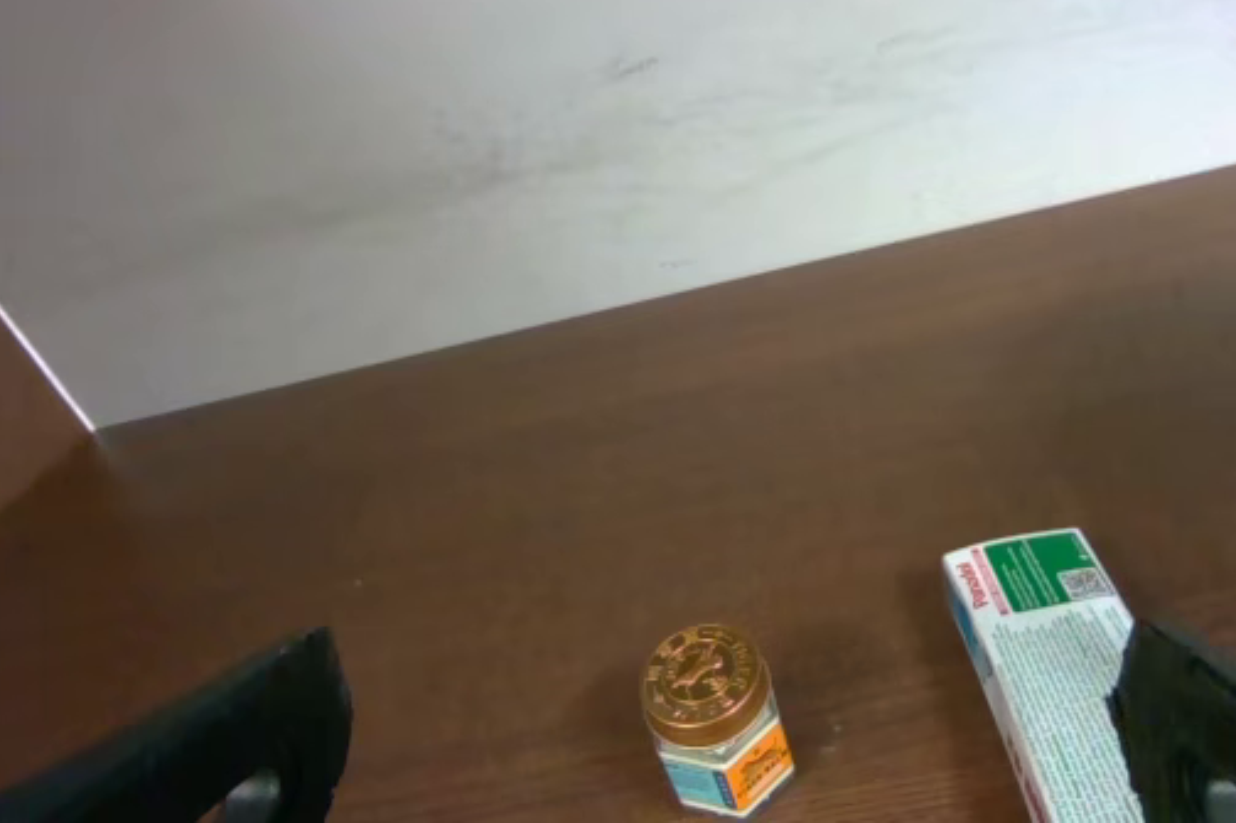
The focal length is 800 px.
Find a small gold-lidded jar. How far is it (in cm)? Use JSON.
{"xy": [706, 696], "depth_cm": 23.6}
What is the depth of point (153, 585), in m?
0.45
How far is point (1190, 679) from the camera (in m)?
0.08
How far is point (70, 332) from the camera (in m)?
0.63
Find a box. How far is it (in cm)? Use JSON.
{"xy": [1035, 600], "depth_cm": 26.7}
